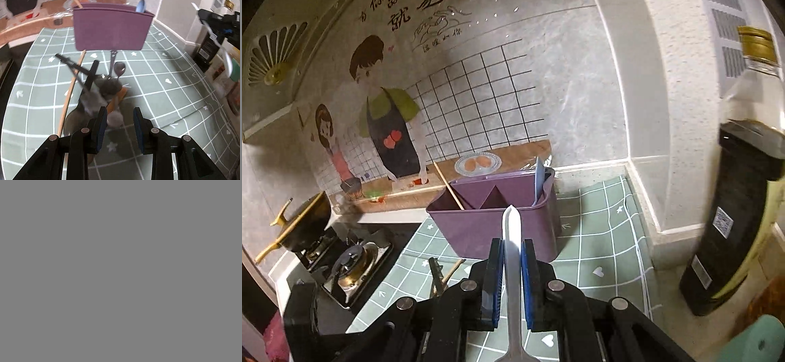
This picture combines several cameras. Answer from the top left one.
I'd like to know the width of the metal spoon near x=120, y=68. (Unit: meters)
Something like 0.02 m.
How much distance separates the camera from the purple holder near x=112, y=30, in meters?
0.22 m.
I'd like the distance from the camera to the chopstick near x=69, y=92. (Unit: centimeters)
I'd say 16 cm.
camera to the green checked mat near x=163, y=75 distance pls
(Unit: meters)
Estimated at 0.23 m.
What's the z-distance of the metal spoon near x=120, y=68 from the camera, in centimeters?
Roughly 22 cm.
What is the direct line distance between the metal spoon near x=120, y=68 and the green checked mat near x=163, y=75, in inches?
Close to 4 in.
